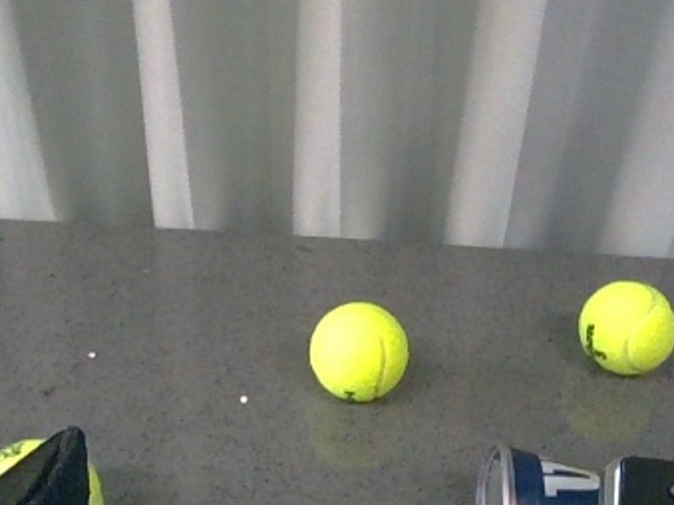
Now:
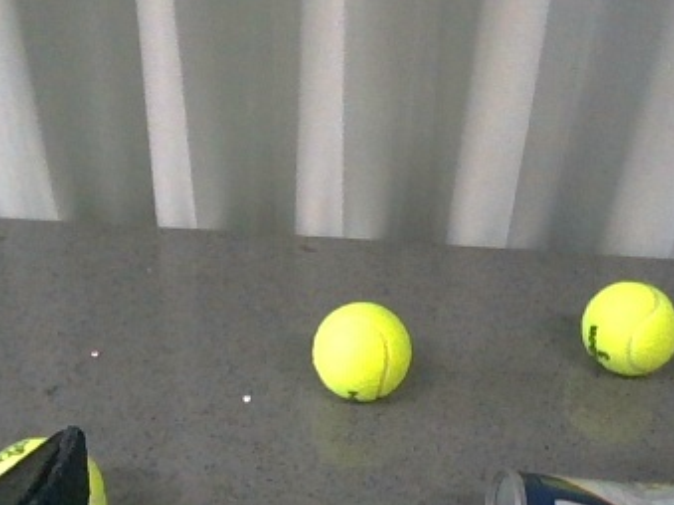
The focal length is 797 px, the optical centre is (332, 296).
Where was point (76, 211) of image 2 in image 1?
[73, 212]
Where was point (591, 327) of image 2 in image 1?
[588, 326]
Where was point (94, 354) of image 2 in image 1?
[91, 355]
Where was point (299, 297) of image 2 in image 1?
[296, 297]
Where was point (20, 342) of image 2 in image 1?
[17, 344]
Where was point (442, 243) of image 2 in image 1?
[439, 243]
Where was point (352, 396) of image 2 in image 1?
[349, 396]
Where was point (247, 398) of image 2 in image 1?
[244, 399]
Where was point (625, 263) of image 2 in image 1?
[622, 262]
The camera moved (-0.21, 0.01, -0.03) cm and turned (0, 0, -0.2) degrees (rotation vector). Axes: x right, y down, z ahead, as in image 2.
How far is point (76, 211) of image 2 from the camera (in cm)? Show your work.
Match in image 1: (73, 212)
Lens distortion: small
Without the rotation = (73, 212) rotated by (0, 0, 0.2) degrees = (73, 211)
Parallax in x = 73 − 76 = -3 px, too small to triangulate
Estimated depth ≈ 77.7 cm
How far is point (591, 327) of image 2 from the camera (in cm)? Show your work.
Match in image 1: (588, 326)
Lens distortion: small
Without the rotation = (588, 326) rotated by (0, 0, 0.2) degrees = (588, 327)
Parallax in x = 588 − 591 = -3 px, too small to triangulate
Estimated depth ≈ 59.0 cm
